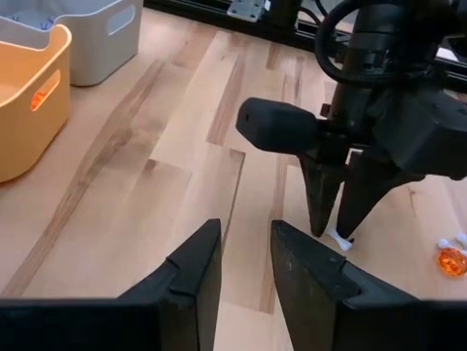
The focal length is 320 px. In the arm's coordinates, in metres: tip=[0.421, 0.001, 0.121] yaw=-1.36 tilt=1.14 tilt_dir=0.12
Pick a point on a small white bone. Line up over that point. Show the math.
Small white bone: pixel (463, 239)
Where the gripper would land: (198, 346)
Gap right in the image ≈ 0.243 m
Gap up in the image ≈ 0.101 m
Image right, in the arm's axes = (cos(yaw), sin(yaw)) = (cos(-1.36), sin(-1.36)) = (0.209, -0.978)
Image up, in the arm's axes = (-sin(yaw), cos(yaw)) = (0.978, 0.209)
Move = gap right · image right + gap up · image up = 0.243 · (0.209, -0.978) + 0.101 · (0.978, 0.209) = (0.150, -0.217) m
Target = tip + move = (0.421, 0.001) + (0.150, -0.217) = (0.571, -0.216) m
Length of the move = √(0.150² + (-0.217)²) = 0.264 m
Already lined up (within 0.02 m)? 0.264 ≥ 0.02, so no
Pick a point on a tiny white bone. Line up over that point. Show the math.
Tiny white bone: pixel (444, 243)
Where the gripper would land: (198, 346)
Gap right in the image ≈ 0.218 m
Gap up in the image ≈ 0.095 m
Image right, in the arm's axes = (cos(yaw), sin(yaw)) = (cos(-1.36), sin(-1.36)) = (0.209, -0.978)
Image up, in the arm's axes = (-sin(yaw), cos(yaw)) = (0.978, 0.209)
Move = gap right · image right + gap up · image up = 0.218 · (0.209, -0.978) + 0.095 · (0.978, 0.209) = (0.138, -0.193) m
Target = tip + move = (0.421, 0.001) + (0.138, -0.193) = (0.559, -0.192) m
Length of the move = √(0.138² + (-0.193)²) = 0.237 m
Already lined up (within 0.02 m)? 0.237 ≥ 0.02, so no
